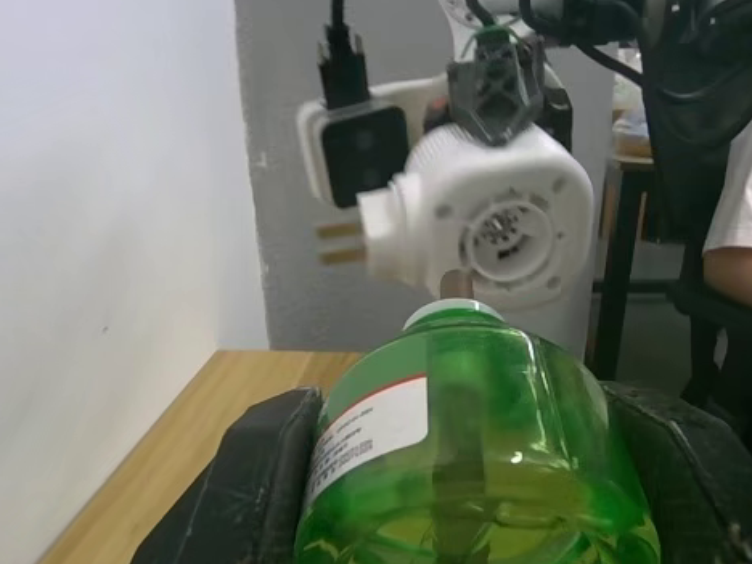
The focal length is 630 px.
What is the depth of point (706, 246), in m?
0.846
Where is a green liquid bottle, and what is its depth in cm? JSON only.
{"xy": [441, 497], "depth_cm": 6.6}
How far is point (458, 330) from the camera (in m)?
0.084
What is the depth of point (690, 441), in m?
0.071
